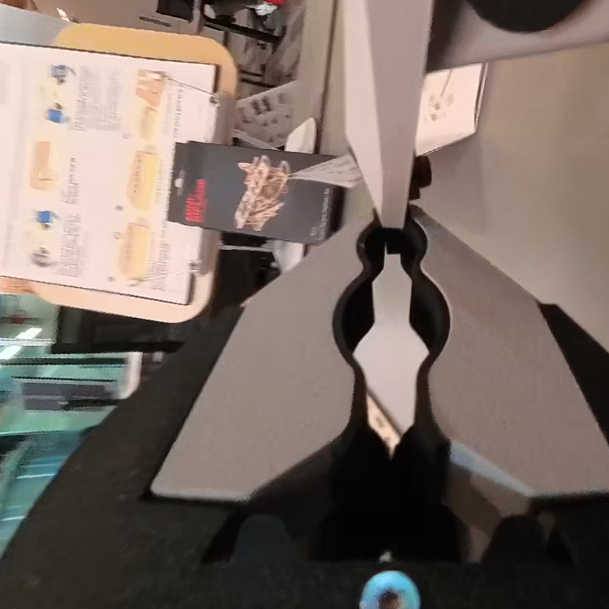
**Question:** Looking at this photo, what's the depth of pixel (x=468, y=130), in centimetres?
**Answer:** Close to 28.6 centimetres.

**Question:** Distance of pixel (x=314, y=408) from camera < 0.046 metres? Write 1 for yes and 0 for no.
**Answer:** 0

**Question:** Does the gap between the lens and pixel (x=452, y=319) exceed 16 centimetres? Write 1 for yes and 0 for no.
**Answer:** 0

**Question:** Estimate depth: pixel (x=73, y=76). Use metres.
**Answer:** It's about 0.634 metres away.

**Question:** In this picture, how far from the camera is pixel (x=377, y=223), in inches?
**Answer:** The camera is 4.7 inches from pixel (x=377, y=223).

